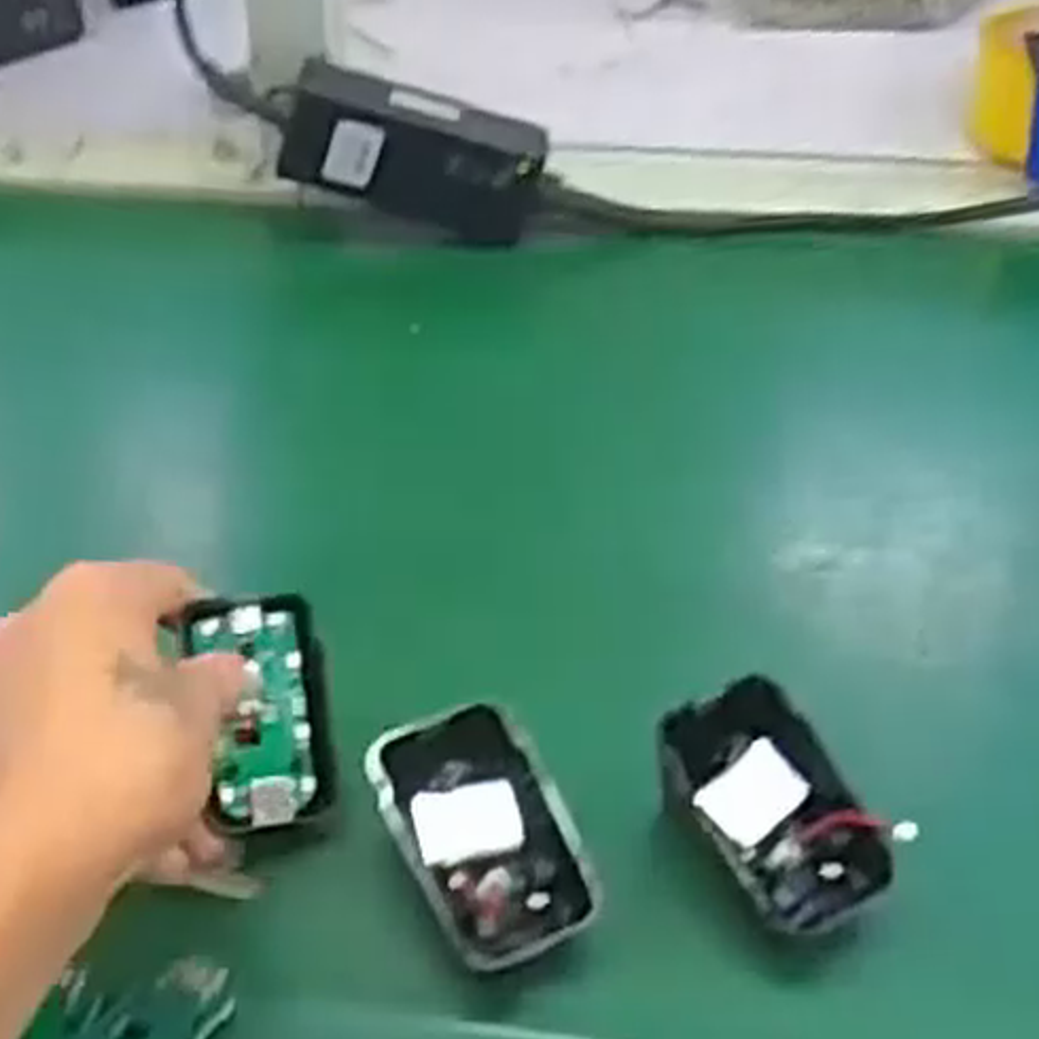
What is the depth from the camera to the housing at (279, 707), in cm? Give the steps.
Edges: (241, 598), (286, 829)
Real span across the view ≈ 7.2 cm
Span in the image = sqrt((286 - 241)^2 + (829 - 598)^2) = 235 px
Focal length ≈ 1570 px
Depth = focal length * real span / span in the image = 1570 * 7.2 / 235 = 48.1 cm
